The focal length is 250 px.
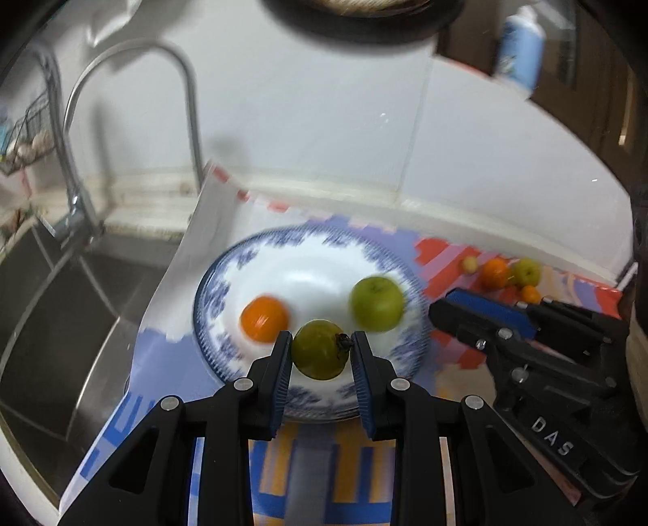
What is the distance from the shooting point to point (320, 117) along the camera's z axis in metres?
0.246

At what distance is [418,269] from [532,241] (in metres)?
0.241

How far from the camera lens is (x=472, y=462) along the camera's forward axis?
42mm

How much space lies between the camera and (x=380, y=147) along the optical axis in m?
0.263

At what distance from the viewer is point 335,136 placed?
261mm

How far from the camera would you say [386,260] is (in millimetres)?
274

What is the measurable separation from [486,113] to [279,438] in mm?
385

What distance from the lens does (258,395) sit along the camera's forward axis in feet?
0.240

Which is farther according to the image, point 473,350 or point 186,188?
point 186,188

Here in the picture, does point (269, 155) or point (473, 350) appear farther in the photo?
point (269, 155)

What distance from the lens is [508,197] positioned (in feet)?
0.882

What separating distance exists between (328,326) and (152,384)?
0.623 feet

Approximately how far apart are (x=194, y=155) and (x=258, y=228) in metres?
0.118

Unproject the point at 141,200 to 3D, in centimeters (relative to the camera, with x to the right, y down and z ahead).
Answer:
(-30.5, -12.7, 32.9)

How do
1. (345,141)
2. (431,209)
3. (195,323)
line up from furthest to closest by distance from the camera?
(431,209) > (345,141) > (195,323)

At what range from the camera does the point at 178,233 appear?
0.993 feet

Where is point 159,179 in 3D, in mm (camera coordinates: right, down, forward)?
(-255, -151, 313)

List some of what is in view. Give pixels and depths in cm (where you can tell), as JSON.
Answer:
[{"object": "blue-patterned plate", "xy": [227, 275], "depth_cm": 23.6}, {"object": "steel sink", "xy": [60, 323]}, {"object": "green apple", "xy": [376, 304], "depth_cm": 18.9}, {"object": "curved faucet", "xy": [192, 101], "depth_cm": 15.8}, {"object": "green fruit", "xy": [318, 356], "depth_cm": 10.3}]
